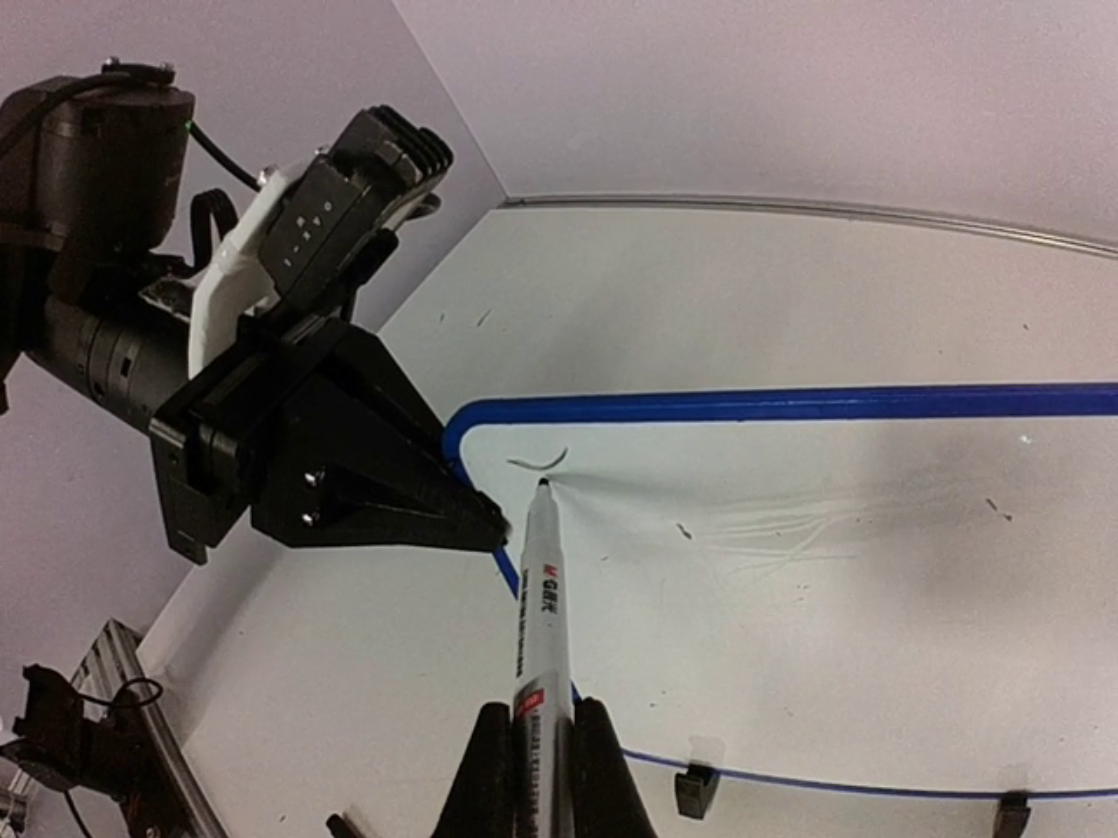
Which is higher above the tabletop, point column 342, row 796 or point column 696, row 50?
point column 696, row 50
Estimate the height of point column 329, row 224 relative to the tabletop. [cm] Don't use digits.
twenty-nine centimetres
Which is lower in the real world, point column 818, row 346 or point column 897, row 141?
point column 818, row 346
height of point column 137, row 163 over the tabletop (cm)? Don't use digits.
thirty-three centimetres
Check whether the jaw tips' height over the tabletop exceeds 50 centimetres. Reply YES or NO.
NO
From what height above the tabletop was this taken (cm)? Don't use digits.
thirty-two centimetres
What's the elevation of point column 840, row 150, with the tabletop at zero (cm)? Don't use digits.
five centimetres
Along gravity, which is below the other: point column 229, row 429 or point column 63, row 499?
point column 63, row 499
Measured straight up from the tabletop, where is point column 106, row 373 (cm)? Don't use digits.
twenty-eight centimetres
